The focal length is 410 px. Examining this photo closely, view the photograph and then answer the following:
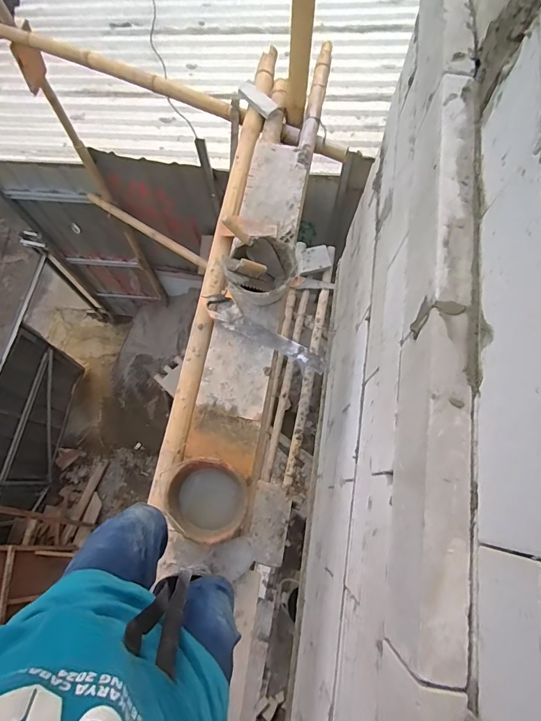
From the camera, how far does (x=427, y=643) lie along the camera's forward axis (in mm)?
601

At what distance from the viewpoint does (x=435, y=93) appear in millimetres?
965

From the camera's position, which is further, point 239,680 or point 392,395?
point 239,680

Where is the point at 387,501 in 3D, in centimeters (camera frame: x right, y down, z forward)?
(25.3, 30.4, 87.6)

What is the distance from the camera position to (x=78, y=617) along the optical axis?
1.468 ft

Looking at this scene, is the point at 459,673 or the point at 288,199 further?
the point at 288,199

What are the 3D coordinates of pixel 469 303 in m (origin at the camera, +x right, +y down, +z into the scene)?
(0.369, -0.105, 0.755)

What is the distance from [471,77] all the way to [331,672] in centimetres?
153.7

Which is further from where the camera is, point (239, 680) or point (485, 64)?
point (239, 680)

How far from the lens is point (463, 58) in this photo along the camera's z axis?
36.52 inches

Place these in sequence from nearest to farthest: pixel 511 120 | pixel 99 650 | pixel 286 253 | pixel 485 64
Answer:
pixel 99 650 → pixel 511 120 → pixel 485 64 → pixel 286 253

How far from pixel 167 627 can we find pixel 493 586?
1.504 feet

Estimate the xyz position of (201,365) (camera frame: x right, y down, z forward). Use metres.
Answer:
(-0.252, 0.019, 1.480)

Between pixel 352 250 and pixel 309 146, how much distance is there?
571mm

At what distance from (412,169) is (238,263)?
1.978 feet

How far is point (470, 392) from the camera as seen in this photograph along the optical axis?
0.711 meters

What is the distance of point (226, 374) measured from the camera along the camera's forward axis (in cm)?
145.1

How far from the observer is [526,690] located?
47.9 centimetres

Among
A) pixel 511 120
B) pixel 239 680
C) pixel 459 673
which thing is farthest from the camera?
pixel 239 680

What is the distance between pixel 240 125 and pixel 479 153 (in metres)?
1.312

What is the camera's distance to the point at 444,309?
0.754 meters

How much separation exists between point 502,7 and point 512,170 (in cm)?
42.8

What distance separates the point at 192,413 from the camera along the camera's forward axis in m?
1.419
